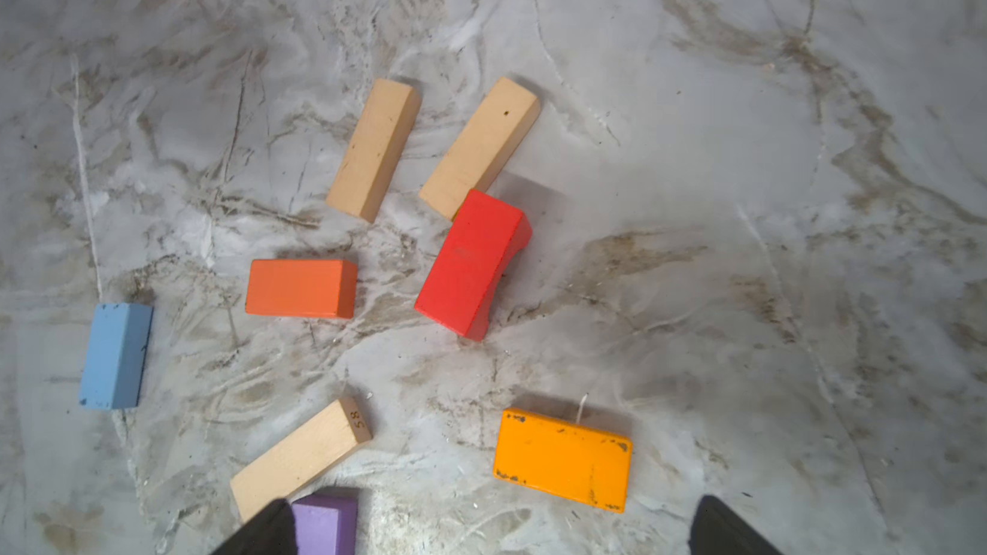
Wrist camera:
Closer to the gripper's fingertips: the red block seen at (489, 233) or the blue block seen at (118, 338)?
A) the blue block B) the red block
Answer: B
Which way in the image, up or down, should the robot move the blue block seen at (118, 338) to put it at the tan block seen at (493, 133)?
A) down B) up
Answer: B
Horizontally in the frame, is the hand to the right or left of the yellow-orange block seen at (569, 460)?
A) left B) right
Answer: A
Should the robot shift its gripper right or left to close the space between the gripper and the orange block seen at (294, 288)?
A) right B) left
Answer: B
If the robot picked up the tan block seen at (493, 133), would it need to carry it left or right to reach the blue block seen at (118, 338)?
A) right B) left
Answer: B
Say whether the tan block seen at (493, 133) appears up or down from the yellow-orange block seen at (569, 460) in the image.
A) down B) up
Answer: B
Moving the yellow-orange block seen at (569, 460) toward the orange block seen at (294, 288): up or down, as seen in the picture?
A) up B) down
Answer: A
